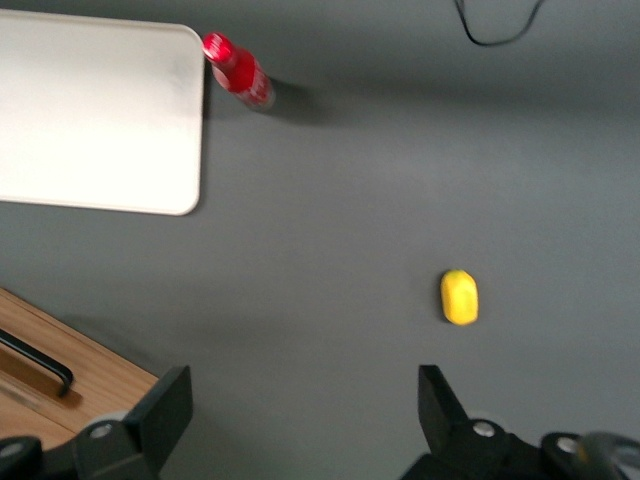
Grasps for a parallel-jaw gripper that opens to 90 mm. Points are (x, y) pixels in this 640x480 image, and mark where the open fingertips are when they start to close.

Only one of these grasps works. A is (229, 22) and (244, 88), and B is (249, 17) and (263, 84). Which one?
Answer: A

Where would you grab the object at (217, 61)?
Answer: [[209, 86], [245, 33]]

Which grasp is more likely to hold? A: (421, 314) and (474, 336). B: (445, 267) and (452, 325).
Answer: B

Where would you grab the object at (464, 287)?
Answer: [[430, 283], [482, 309]]

